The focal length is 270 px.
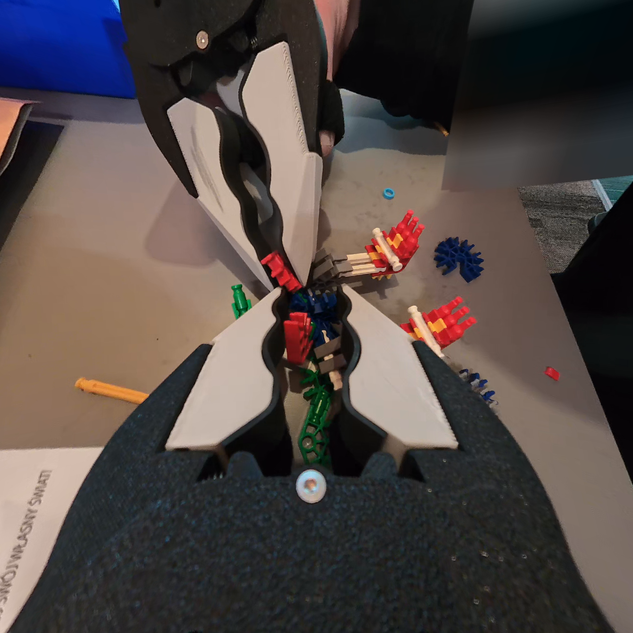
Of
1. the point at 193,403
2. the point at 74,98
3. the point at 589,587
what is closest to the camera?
the point at 193,403

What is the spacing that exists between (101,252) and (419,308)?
216mm

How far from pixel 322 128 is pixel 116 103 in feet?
0.640

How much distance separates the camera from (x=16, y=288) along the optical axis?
15.4 centimetres

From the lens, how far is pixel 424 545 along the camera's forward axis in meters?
0.044

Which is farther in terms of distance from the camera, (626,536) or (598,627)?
(626,536)

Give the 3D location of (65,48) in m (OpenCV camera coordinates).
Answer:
(-0.170, -0.181, 0.180)

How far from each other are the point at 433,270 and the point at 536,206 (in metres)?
1.620

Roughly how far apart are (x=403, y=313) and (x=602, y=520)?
16.9 centimetres

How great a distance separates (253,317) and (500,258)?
8.47 inches

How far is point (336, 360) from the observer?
0.437 ft

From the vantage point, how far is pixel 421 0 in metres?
0.165

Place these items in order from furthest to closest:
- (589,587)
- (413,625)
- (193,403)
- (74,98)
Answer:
(74,98)
(589,587)
(193,403)
(413,625)

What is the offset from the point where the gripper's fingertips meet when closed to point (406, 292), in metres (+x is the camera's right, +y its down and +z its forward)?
(0.065, -0.002, 0.043)

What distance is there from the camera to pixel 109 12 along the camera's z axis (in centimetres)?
16.4

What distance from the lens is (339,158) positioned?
0.751 ft

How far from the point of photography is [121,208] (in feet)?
0.595

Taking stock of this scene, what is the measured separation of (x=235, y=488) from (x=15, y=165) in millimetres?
265

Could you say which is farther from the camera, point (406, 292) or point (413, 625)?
point (406, 292)

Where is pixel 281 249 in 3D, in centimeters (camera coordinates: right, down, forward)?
(-1.8, -3.4, 13.5)

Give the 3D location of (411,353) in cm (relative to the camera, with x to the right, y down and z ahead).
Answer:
(3.2, 1.2, 8.9)

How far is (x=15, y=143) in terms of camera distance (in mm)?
164

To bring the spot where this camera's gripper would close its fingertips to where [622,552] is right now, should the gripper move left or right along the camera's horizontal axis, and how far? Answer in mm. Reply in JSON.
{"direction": "right", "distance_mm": 179}

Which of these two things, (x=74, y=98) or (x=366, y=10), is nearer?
(x=366, y=10)

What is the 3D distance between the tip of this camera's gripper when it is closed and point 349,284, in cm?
4.4

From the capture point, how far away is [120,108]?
21.1 centimetres

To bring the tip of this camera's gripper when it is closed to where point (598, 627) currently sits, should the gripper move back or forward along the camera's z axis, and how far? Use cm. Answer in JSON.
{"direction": "back", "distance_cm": 11.3}
